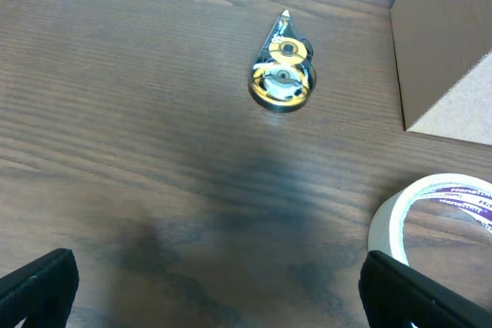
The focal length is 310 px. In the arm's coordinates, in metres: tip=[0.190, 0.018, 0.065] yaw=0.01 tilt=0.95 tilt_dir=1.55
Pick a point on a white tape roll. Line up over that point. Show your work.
White tape roll: at (462, 191)
Where the gripper would land: (208, 289)
Gap right in the image: about 0.144 m
Gap up in the image: about 0.051 m
Image right, in the arm's axes = (cos(yaw), sin(yaw)) = (cos(0.01), sin(0.01)) = (1.000, 0.010)
Image up, in the arm's axes = (-sin(yaw), cos(yaw)) = (-0.010, 1.000)
Move = gap right * image right + gap up * image up = 0.144 * (1.000, 0.010) + 0.051 * (-0.010, 1.000) = (0.143, 0.052) m
Goal = tip + move = (0.190, 0.018) + (0.143, 0.052) = (0.333, 0.070) m
Distance to move = sqrt(0.143^2 + 0.052^2) = 0.152 m
Already lined up (within 0.02 m)? 0.152 >= 0.02, so no
